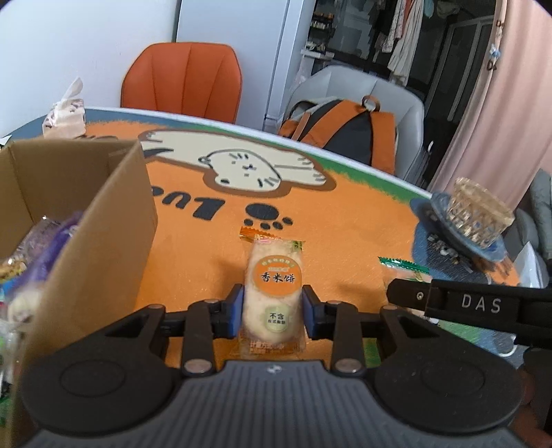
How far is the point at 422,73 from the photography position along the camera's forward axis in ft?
7.427

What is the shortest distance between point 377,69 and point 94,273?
10.817 feet

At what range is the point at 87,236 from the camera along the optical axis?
9.5 cm

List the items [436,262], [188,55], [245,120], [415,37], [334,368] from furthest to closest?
[415,37] > [245,120] > [188,55] > [436,262] > [334,368]

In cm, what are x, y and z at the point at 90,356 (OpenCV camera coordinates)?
(-5.2, 3.6, 5.3)

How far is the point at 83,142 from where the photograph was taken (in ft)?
0.484

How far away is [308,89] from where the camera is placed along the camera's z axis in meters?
0.794

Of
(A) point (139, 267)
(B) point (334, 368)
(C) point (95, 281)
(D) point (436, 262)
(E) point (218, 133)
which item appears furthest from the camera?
(E) point (218, 133)

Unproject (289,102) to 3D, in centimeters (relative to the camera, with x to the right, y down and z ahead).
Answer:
(5.6, -43.8, 80.8)

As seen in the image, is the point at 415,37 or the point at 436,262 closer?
the point at 436,262

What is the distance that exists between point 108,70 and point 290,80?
2.542 ft

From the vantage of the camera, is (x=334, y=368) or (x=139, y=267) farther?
(x=139, y=267)

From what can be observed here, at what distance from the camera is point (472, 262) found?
0.302 meters

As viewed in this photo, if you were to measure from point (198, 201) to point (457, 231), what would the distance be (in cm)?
35.0

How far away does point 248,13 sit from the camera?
0.751 m

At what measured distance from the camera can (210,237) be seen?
0.246 m

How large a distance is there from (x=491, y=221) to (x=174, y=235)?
0.399m

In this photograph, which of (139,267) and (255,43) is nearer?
(139,267)

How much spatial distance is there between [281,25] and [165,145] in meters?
0.800

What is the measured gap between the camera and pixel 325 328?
0.103m

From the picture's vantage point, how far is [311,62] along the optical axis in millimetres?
1491

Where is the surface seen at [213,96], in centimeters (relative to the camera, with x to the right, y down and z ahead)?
(-23.2, -51.9, 88.3)

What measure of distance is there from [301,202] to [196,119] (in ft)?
1.057
